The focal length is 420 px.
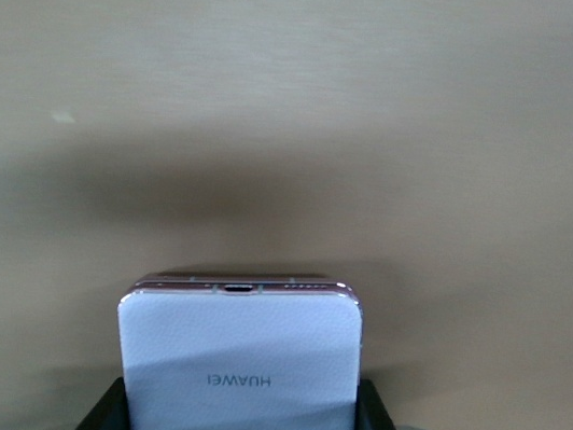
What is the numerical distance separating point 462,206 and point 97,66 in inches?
4.79

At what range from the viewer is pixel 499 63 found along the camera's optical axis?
133mm

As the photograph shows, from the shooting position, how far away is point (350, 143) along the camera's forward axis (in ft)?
0.435

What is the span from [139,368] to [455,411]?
119 millimetres

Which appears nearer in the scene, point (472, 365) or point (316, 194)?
point (316, 194)

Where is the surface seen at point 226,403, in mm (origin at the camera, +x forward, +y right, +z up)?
(126, -19, -58)

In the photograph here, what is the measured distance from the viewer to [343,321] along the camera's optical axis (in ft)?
0.395

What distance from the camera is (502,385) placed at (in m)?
0.159

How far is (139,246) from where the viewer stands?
0.131 metres

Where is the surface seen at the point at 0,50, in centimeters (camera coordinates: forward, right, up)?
(11.4, -8.0, 4.6)

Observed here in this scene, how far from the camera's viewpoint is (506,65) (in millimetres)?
133

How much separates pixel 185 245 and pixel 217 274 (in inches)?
0.55

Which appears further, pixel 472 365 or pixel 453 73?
pixel 472 365

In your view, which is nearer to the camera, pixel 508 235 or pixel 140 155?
pixel 140 155

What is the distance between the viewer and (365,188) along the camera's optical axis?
13.6cm

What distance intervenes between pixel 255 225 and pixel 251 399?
54 millimetres

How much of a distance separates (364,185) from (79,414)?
0.415ft

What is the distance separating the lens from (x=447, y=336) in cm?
15.1

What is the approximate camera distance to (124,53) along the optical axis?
0.119 metres

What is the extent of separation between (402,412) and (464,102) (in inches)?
4.44

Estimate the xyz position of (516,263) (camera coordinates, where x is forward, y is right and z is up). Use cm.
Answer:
(14.8, 8.1, -1.7)
